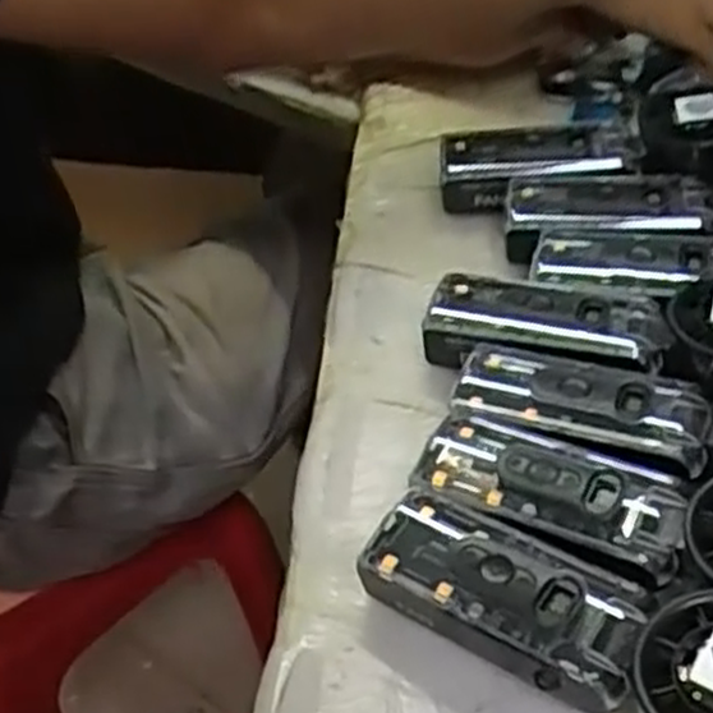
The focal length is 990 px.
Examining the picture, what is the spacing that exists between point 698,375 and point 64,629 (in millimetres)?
553

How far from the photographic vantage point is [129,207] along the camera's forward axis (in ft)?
4.44

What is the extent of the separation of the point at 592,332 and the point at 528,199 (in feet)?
0.40

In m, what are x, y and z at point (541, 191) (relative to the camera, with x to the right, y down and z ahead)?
(0.102, -0.091, 0.549)

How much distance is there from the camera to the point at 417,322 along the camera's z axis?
509 mm

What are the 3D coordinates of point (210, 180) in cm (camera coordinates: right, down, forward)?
(-18.8, -22.6, 132.2)

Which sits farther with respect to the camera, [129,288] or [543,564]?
[129,288]

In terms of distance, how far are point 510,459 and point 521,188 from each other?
0.690 feet

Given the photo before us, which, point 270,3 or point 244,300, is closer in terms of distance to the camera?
point 270,3

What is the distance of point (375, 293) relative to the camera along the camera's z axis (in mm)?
534

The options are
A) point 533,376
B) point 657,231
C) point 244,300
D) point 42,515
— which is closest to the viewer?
point 533,376

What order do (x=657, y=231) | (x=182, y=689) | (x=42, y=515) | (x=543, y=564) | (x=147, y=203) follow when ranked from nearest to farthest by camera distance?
(x=543, y=564) → (x=657, y=231) → (x=42, y=515) → (x=182, y=689) → (x=147, y=203)

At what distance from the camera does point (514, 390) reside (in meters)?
0.44

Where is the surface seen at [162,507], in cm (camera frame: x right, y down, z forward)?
(-14.1, 11.1, 73.2)

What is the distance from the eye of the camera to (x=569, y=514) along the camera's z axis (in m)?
0.38

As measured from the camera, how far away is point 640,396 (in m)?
0.42

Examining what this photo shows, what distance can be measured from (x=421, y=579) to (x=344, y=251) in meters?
0.25

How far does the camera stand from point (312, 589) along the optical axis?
1.312 ft

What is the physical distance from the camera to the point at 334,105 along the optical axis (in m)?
0.75

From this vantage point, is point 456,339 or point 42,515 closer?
point 456,339

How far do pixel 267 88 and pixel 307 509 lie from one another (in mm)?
437

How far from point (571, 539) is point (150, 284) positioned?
488mm

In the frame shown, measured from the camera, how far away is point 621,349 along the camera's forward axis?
1.450ft
